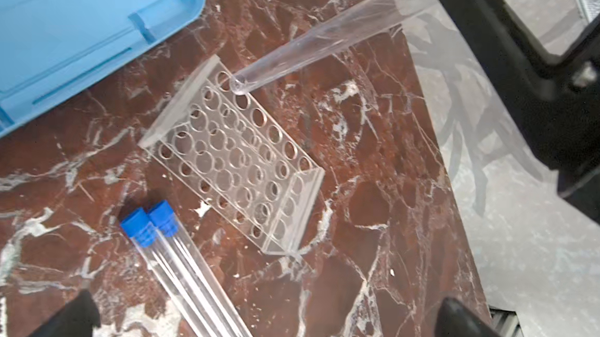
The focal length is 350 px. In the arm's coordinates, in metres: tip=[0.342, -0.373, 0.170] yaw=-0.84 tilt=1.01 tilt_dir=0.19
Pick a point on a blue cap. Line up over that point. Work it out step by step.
Blue cap: at (138, 228)
Where the gripper would land: (93, 287)
Gap right in the image: about 0.017 m
Gap up in the image: about 0.031 m
Image right, in the arm's axes = (cos(yaw), sin(yaw)) = (cos(-0.84), sin(-0.84)) = (0.667, -0.745)
Image up, in the arm's axes = (-sin(yaw), cos(yaw)) = (0.745, 0.667)
Move = gap right * image right + gap up * image up = 0.017 * (0.667, -0.745) + 0.031 * (0.745, 0.667) = (0.034, 0.008) m
Goal = tip + move = (0.342, -0.373) + (0.034, 0.008) = (0.376, -0.365) m
Distance to move = sqrt(0.034^2 + 0.008^2) = 0.035 m
Lined up already (within 0.02 m)? 0.035 >= 0.02, so no
